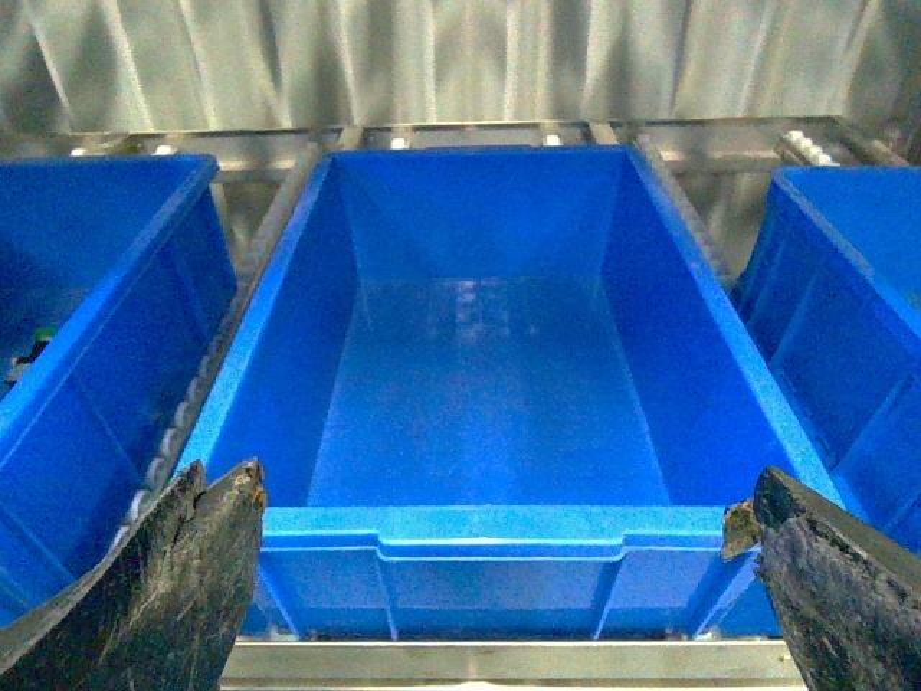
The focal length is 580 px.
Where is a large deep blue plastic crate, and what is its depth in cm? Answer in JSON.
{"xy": [497, 385], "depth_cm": 62.4}
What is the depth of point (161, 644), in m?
0.074
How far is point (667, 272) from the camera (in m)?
0.531
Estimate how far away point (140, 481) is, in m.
0.494
